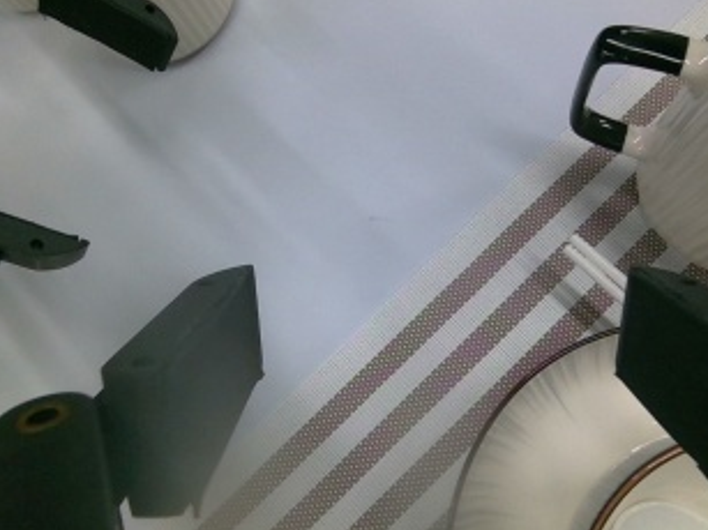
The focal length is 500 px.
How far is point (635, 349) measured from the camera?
0.086 m

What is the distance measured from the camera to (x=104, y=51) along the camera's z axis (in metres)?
0.298

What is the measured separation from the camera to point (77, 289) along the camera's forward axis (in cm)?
26.8

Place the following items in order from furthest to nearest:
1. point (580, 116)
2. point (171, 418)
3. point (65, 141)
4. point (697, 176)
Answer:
point (65, 141)
point (580, 116)
point (697, 176)
point (171, 418)

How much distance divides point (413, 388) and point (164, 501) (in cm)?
16.5

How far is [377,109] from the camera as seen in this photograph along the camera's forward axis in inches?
10.07

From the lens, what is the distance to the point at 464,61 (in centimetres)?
25.2

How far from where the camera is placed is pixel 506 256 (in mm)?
226

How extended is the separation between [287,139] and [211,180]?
4.5 centimetres

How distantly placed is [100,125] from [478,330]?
9.13 inches

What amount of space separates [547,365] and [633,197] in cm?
9.6

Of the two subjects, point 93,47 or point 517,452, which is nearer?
point 517,452

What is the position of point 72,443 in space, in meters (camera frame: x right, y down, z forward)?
(-0.031, 0.020, 0.059)

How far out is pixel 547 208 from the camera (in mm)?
227

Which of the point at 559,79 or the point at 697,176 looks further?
the point at 559,79

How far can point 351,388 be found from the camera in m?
0.228

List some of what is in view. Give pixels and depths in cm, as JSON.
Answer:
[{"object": "saucer", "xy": [531, 471], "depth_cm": 19.7}, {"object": "striped mat", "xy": [450, 367], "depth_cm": 22.1}, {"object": "white stick", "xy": [591, 268], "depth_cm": 18.4}]

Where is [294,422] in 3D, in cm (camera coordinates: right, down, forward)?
(-2.7, 7.2, 23.0)
